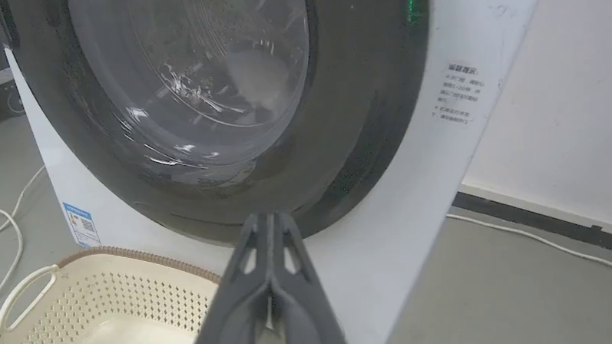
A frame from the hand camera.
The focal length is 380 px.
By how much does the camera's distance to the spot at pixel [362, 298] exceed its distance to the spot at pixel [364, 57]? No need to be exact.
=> 19 cm
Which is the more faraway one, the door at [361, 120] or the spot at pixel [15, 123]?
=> the spot at pixel [15, 123]
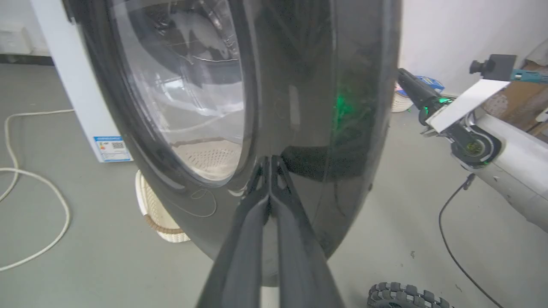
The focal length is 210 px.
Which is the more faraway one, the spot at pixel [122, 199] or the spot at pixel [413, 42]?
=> the spot at pixel [413, 42]
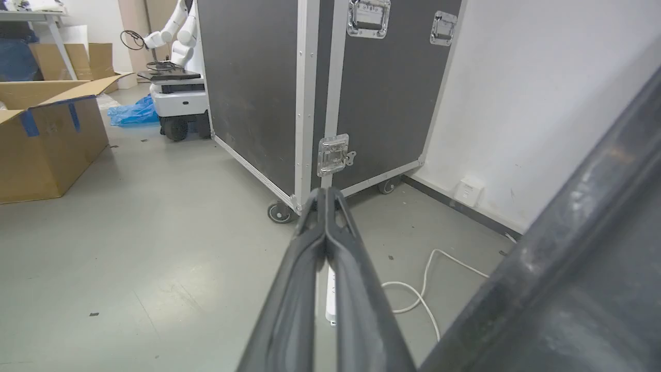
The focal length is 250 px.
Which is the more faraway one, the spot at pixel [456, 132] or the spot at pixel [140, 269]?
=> the spot at pixel [456, 132]
